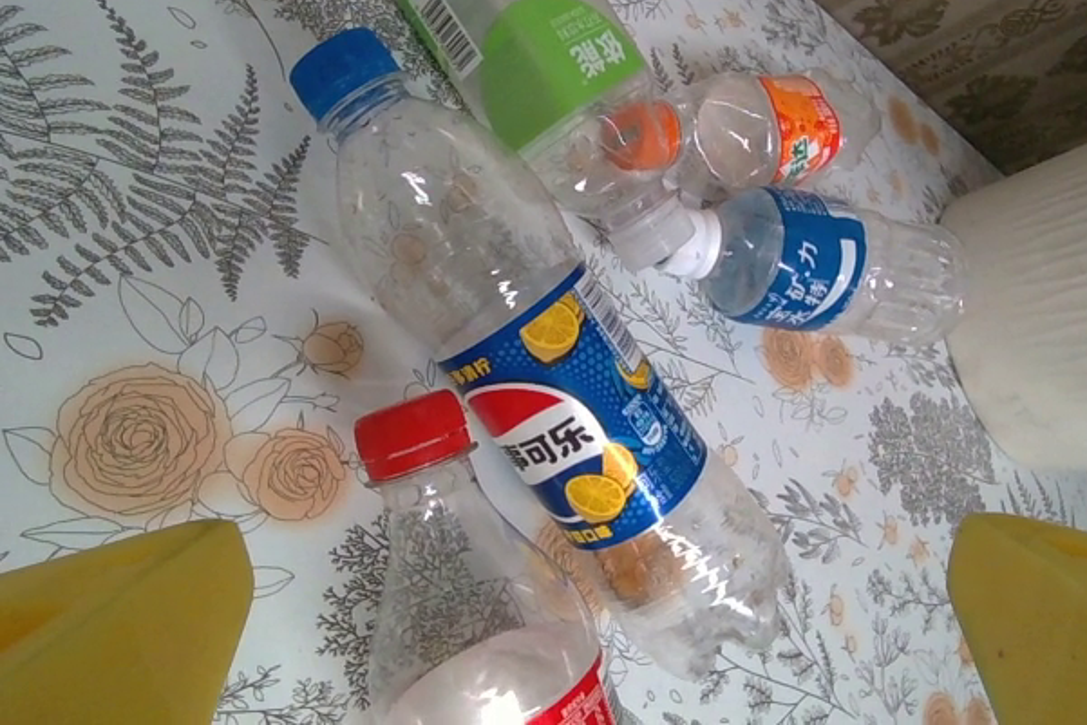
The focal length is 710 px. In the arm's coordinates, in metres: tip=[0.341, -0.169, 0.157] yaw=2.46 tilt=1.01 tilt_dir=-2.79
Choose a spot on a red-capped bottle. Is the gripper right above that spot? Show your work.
Red-capped bottle: at (483, 639)
Going straight down, the gripper lands at: (276, 556)
Offset right in the picture: about 0.038 m
Offset up in the picture: about -0.020 m
Picture right, in the arm's axes = (cos(yaw), sin(yaw)) = (cos(2.46), sin(2.46)) = (-0.777, 0.630)
Picture up, in the arm's axes = (-sin(yaw), cos(yaw)) = (-0.630, -0.777)
Move = offset right * picture right + offset up * picture up = 0.038 * (-0.777, 0.630) + (-0.020) * (-0.630, -0.777) = (-0.017, 0.039) m
Target = tip + move = (0.341, -0.169) + (-0.017, 0.039) = (0.324, -0.130) m
Distance to move = sqrt((-0.017)^2 + 0.039^2) = 0.043 m
Lined up (within 0.02 m)? 0.043 >= 0.02, so no
